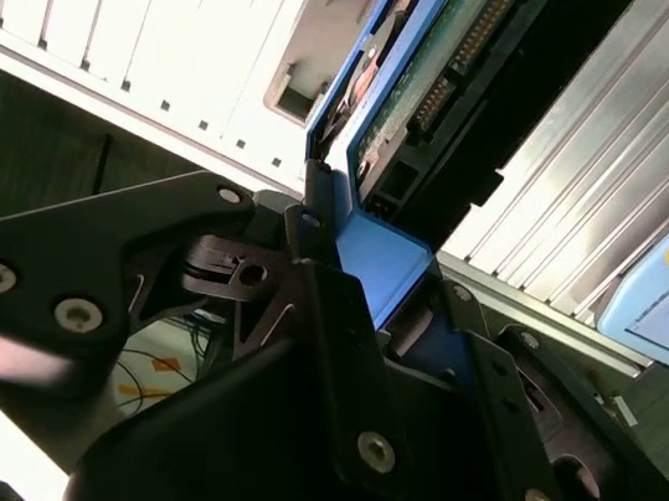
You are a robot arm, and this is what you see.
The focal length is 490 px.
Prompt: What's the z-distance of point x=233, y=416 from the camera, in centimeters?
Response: 6.8 centimeters

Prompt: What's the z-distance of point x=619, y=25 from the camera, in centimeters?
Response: 43.4 centimeters

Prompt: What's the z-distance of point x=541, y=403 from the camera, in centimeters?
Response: 11.5 centimeters

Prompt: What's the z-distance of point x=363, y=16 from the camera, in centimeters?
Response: 41.6 centimeters

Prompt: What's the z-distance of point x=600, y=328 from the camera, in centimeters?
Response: 55.5 centimeters

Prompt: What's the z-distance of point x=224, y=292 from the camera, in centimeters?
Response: 10.9 centimeters

